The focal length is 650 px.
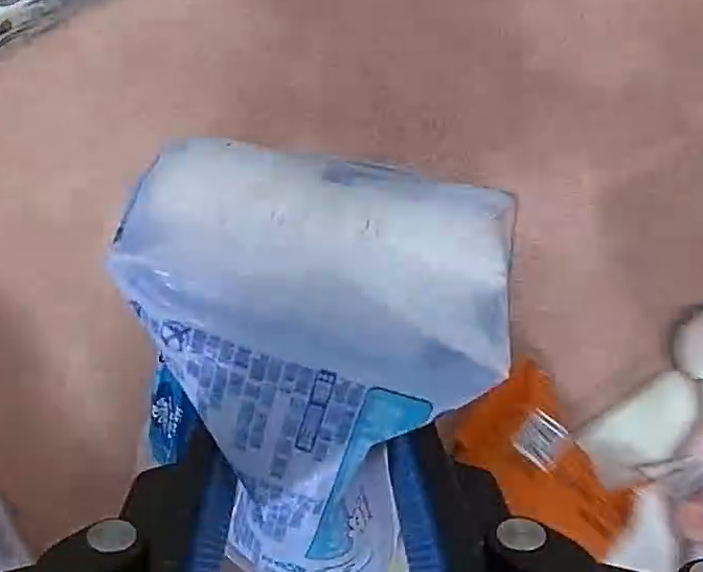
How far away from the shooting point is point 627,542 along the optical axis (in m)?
0.28

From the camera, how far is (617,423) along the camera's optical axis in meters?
0.27

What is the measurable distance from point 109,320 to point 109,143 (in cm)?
7.1

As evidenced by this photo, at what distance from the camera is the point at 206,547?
83 millimetres

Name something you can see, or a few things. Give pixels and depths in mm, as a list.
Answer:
- pink rug (410, 26): 255 mm
- blue-and-white soft pack (321, 309): 90 mm
- orange packet (546, 466): 226 mm

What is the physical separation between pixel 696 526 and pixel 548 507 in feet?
0.42

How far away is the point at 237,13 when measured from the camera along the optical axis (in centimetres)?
24.5

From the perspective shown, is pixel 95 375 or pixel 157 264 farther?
pixel 95 375

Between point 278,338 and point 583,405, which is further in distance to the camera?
point 583,405

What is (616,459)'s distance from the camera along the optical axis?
273mm

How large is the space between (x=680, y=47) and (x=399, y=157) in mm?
160

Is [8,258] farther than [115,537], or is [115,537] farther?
[8,258]

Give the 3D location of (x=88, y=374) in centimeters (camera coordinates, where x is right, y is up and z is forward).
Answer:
(-10.5, -3.7, 24.1)

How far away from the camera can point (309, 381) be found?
0.301 ft

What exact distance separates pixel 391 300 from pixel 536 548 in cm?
4.0

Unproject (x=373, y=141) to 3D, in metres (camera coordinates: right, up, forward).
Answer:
(0.009, 0.058, 0.254)

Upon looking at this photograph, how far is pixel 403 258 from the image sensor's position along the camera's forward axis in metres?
0.09

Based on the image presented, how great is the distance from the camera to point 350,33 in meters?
0.25
